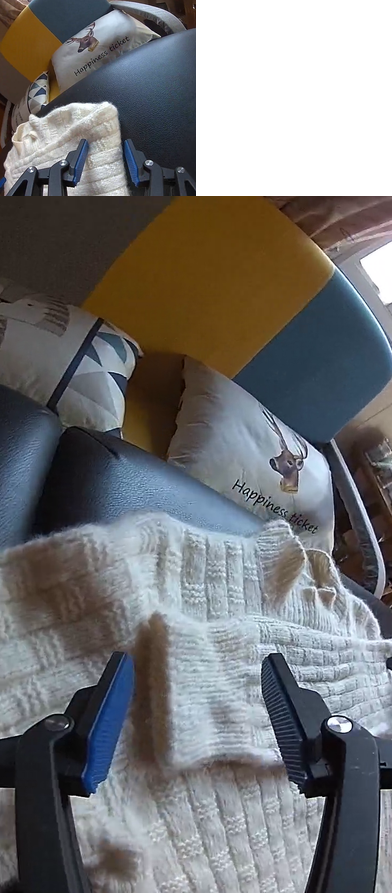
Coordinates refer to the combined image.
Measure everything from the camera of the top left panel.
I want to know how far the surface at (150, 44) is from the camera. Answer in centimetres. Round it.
17cm

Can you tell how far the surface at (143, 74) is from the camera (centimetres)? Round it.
15cm

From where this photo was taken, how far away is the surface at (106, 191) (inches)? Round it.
3in

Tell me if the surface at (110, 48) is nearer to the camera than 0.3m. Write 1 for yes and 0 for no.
0

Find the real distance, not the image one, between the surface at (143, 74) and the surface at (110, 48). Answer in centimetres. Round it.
32cm

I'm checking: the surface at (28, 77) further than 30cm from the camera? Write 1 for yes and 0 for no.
1

